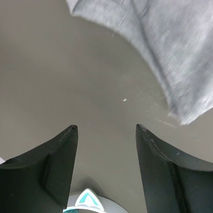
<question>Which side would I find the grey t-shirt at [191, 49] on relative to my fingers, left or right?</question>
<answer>right</answer>
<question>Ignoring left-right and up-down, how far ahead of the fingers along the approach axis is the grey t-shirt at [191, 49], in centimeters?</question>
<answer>6.2cm</answer>
